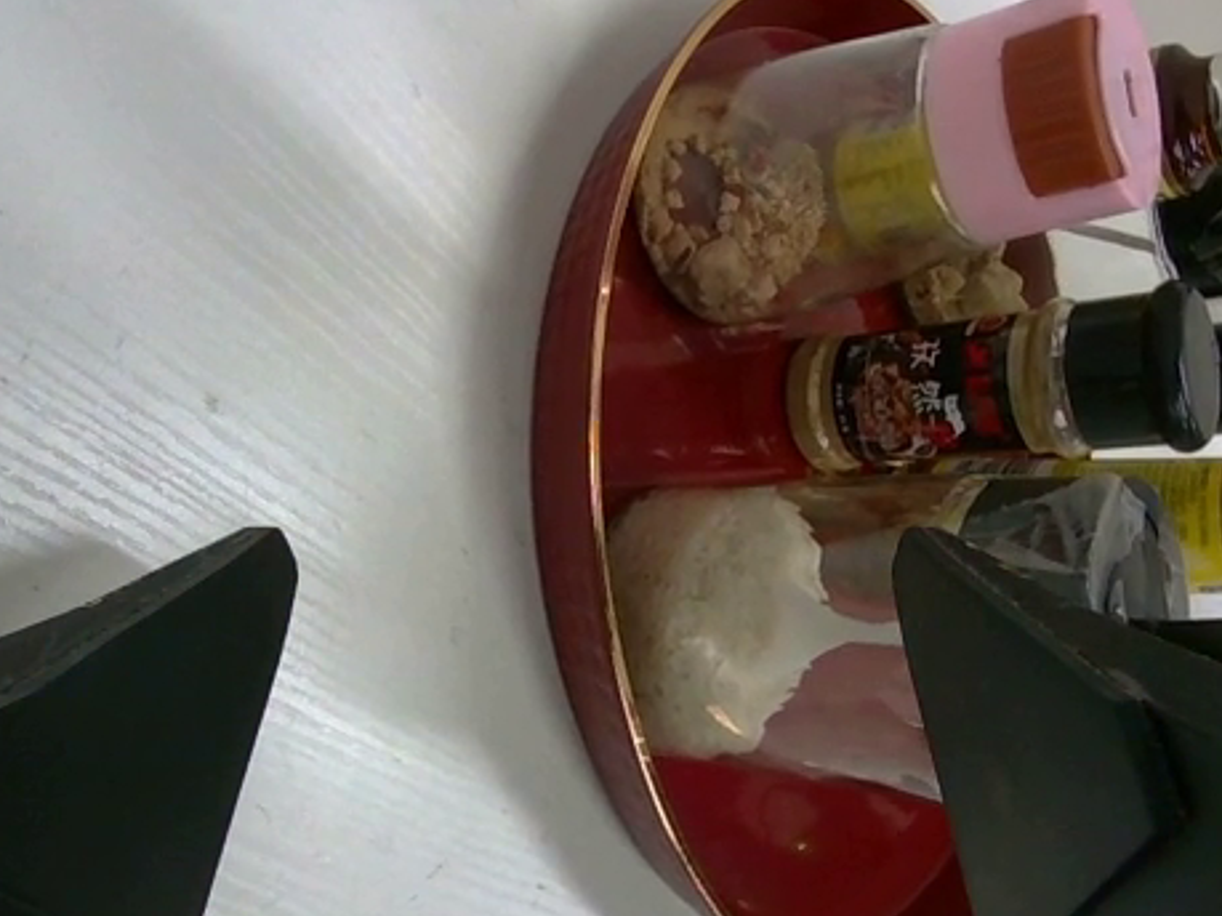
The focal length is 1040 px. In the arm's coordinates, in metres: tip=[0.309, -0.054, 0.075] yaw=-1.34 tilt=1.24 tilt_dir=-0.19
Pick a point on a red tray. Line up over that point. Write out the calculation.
Red tray: at (829, 880)
Spot straight below the gripper: (336, 563)
Error right in the picture ≈ 0.169 m
Error up in the picture ≈ -0.086 m
Picture right, in the arm's axes = (cos(yaw), sin(yaw)) = (cos(-1.34), sin(-1.34)) = (0.229, -0.973)
Picture up, in the arm's axes = (-sin(yaw), cos(yaw)) = (0.973, 0.229)
Move = error right · picture right + error up · picture up = 0.169 · (0.229, -0.973) + (-0.086) · (0.973, 0.229) = (-0.045, -0.184) m
New position = tip + move = (0.309, -0.054) + (-0.045, -0.184) = (0.264, -0.238) m
Length of the move = √((-0.045)² + (-0.184)²) = 0.189 m
Lined up before moving (within 0.02 m)? 0.189 ≥ 0.02, so no
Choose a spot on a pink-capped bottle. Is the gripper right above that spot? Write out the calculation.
Pink-capped bottle: at (834, 169)
Spot straight below the gripper: (336, 563)
Error right in the picture ≈ 0.077 m
Error up in the picture ≈ 0.085 m
Picture right, in the arm's axes = (cos(yaw), sin(yaw)) = (cos(-1.34), sin(-1.34)) = (0.229, -0.973)
Picture up, in the arm's axes = (-sin(yaw), cos(yaw)) = (0.973, 0.229)
Move = error right · picture right + error up · picture up = 0.077 · (0.229, -0.973) + 0.085 · (0.973, 0.229) = (0.100, -0.055) m
New position = tip + move = (0.309, -0.054) + (0.100, -0.055) = (0.409, -0.109) m
Length of the move = √(0.100² + (-0.055)²) = 0.114 m
Lined up (within 0.02 m)? 0.114 ≥ 0.02, so no
